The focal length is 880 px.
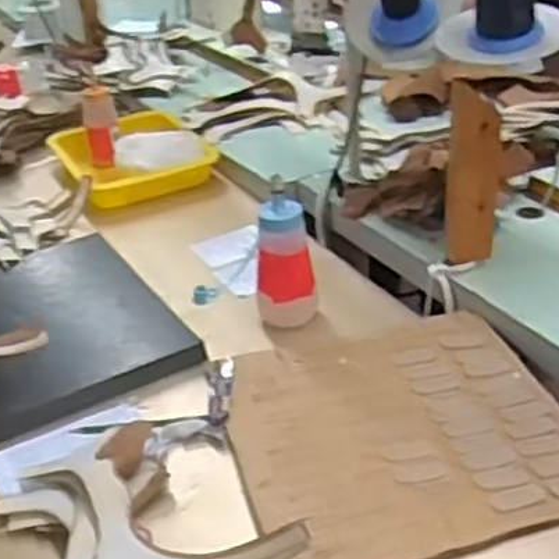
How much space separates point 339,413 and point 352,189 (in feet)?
1.27

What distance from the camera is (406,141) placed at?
117.9 centimetres

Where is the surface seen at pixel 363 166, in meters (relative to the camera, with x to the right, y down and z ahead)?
(0.108, -0.144, 1.139)

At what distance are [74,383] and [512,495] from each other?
40.1 cm

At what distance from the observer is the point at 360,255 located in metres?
1.08

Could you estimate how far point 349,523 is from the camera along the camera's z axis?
0.65m

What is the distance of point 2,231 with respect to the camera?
3.516 feet

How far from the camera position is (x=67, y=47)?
5.294 ft

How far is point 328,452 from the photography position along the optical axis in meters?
0.73

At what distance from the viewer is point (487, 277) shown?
960mm

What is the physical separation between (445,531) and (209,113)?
2.802 ft

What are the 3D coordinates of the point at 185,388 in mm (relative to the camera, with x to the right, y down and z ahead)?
(-89, 104, 827)

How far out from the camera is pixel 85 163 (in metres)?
1.28

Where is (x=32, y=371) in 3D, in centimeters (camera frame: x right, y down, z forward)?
(-23.5, 8.8, 83.7)

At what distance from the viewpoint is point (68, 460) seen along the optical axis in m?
0.71

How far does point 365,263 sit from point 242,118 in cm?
37.8

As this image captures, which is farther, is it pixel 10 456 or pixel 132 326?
pixel 132 326

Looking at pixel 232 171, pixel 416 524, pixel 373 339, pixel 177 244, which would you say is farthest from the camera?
pixel 232 171

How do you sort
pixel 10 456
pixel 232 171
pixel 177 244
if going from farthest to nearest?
pixel 232 171
pixel 177 244
pixel 10 456

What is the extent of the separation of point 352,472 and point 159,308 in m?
0.32

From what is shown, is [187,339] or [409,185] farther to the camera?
[409,185]

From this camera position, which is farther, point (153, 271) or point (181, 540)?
point (153, 271)

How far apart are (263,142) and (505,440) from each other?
71.3 centimetres
